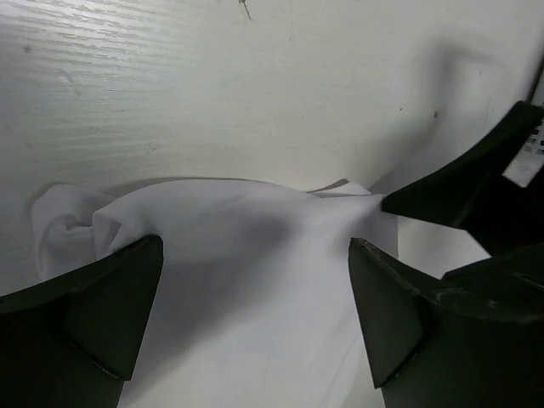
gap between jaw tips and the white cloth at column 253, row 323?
9 centimeters

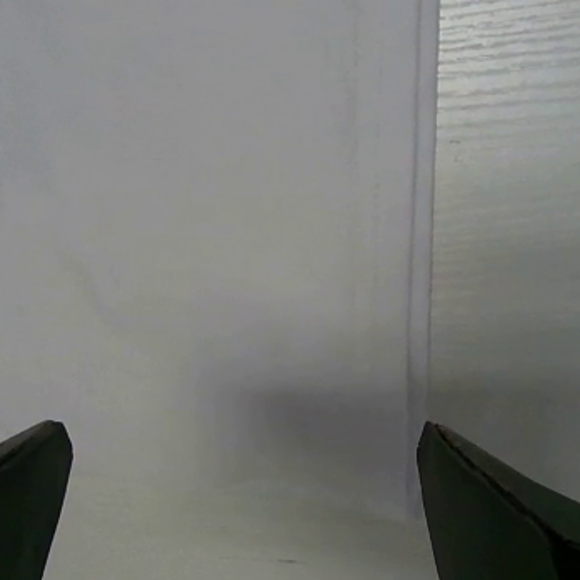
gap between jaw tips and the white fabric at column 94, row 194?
13 centimeters

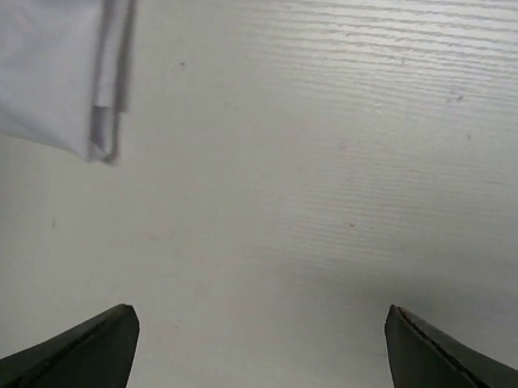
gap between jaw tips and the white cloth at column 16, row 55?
36 centimeters

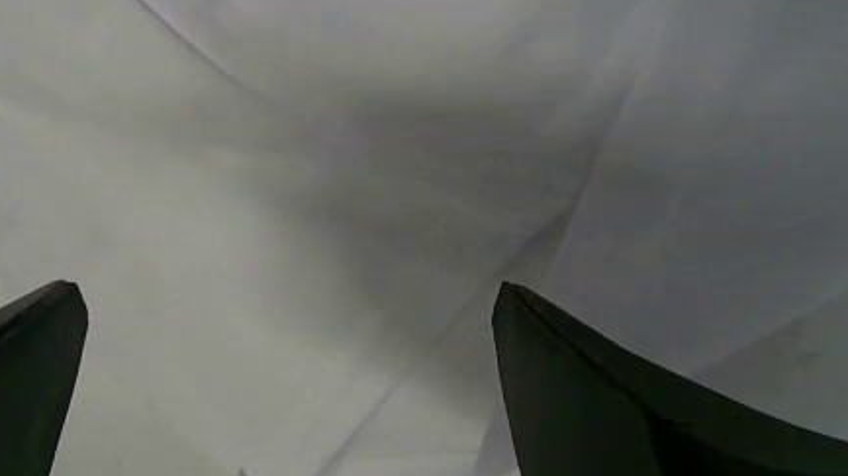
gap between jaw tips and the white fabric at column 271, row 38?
8 centimeters

